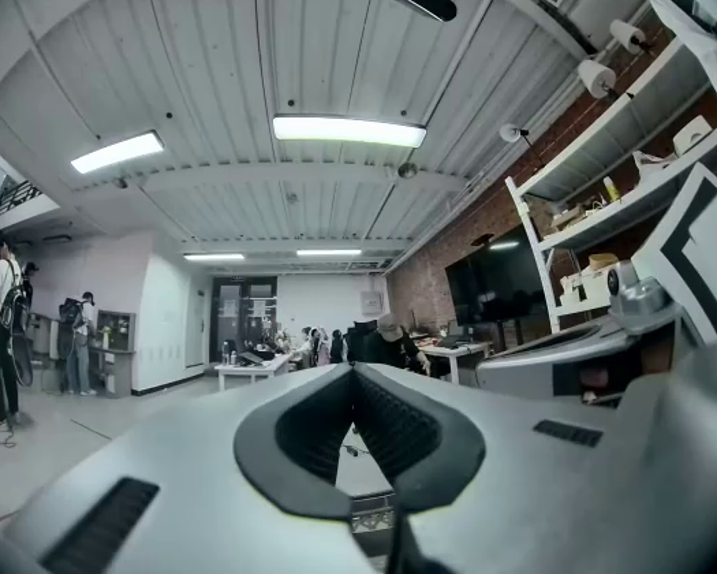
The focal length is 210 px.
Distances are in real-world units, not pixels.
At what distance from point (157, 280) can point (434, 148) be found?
5001mm

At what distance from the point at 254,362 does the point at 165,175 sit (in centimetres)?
249.4

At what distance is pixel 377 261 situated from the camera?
5021mm

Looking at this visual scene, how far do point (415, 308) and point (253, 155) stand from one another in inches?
151.26

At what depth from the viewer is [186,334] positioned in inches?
151.75

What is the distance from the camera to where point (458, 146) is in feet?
6.54

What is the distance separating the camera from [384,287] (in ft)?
17.65

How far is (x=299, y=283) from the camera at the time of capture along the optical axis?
5.09 m

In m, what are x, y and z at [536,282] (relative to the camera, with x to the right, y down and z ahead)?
(1.420, -0.005, 1.370)

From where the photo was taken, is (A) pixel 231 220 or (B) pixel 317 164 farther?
(A) pixel 231 220

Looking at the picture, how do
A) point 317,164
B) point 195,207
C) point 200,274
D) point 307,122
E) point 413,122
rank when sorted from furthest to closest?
point 200,274, point 195,207, point 317,164, point 413,122, point 307,122

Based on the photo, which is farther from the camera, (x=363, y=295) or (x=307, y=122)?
(x=363, y=295)

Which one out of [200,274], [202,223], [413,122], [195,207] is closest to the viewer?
[413,122]

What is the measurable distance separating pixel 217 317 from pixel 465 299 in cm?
561.7

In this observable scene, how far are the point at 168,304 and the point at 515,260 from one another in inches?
216.16

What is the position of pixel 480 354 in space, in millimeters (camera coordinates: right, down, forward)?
(1597, 916, 2482)

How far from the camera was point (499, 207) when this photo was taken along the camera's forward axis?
82.51 inches

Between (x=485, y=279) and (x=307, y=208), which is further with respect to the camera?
(x=307, y=208)

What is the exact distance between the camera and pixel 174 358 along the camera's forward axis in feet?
10.87

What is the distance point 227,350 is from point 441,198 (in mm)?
3602

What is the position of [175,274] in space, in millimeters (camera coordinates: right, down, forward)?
(-3890, -185, 3479)

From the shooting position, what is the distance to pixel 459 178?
249.9cm

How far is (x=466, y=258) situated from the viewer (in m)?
2.15
